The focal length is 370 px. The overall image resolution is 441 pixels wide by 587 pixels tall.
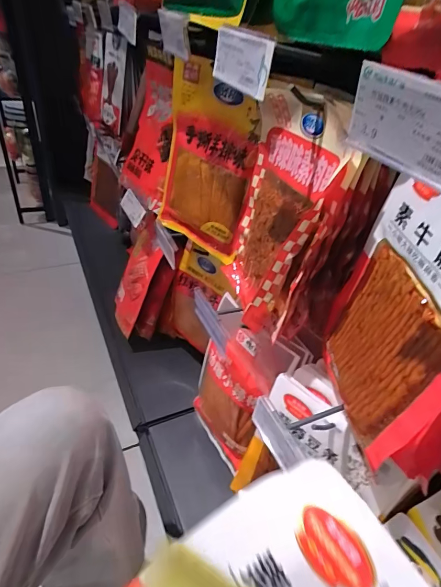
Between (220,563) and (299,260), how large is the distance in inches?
11.49

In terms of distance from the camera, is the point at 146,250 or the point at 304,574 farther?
the point at 146,250

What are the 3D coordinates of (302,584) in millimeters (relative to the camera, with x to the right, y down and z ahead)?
(38, 135, 170)

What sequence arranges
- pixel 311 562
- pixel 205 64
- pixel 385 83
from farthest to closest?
1. pixel 205 64
2. pixel 385 83
3. pixel 311 562

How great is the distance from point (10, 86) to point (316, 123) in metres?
1.449

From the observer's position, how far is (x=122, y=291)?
2.796 feet

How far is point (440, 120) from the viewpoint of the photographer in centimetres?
17.2

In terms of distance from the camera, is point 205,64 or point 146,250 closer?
point 205,64

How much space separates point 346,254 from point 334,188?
0.091m

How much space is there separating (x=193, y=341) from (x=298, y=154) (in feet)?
1.626

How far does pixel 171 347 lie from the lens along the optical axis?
0.836 metres

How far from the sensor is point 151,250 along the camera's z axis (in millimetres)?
778

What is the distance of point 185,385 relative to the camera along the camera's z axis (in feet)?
2.469

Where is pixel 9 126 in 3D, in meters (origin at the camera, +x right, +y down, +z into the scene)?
(-0.852, -0.674, 1.480)

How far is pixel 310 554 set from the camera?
17.1 centimetres

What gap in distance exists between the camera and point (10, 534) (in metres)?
0.310

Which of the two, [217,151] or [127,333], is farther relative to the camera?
[127,333]

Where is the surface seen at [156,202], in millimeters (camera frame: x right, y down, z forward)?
(-120, -171, 686)

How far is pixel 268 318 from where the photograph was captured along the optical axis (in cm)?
46.3

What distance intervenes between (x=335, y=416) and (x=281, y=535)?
27.4 centimetres

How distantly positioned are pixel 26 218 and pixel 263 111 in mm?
1396

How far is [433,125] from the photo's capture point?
0.176 m

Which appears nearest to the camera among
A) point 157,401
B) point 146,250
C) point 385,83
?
point 385,83
